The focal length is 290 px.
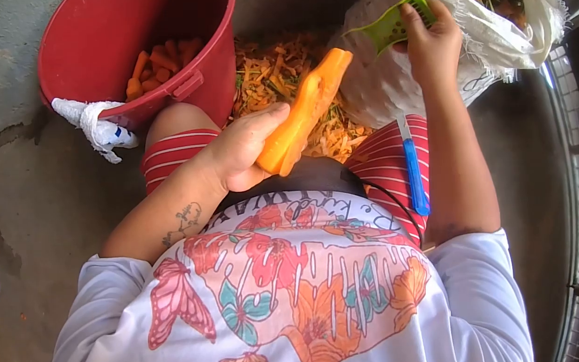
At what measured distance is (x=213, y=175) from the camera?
304 mm

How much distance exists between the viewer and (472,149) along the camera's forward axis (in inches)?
11.56

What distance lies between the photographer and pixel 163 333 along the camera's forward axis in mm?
198

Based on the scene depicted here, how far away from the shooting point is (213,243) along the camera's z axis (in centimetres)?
26.6

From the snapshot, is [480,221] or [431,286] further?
[480,221]

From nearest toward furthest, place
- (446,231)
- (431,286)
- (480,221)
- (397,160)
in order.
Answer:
(431,286)
(480,221)
(446,231)
(397,160)

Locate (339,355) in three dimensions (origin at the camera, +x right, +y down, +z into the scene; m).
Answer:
(0.041, 0.137, 0.193)

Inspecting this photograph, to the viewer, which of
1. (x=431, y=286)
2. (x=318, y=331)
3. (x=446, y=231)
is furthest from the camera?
(x=446, y=231)

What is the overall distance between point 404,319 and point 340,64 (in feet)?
0.91

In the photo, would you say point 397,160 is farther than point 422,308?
Yes

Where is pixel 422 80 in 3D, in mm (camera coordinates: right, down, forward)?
(155, -115, 292)

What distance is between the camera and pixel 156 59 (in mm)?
781

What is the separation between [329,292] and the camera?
0.771 ft

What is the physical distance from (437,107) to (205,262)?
303mm

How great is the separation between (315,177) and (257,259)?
180 millimetres

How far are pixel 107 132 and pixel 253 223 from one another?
35.1 cm

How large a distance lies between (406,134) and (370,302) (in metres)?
0.34

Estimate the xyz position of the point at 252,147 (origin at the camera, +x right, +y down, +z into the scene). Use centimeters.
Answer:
(-3.8, -3.4, 29.6)

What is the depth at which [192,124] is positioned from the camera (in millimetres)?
460

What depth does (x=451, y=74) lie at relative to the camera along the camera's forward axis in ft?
0.91

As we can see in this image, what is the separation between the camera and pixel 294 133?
31.3 cm

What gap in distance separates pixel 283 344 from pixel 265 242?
0.318ft
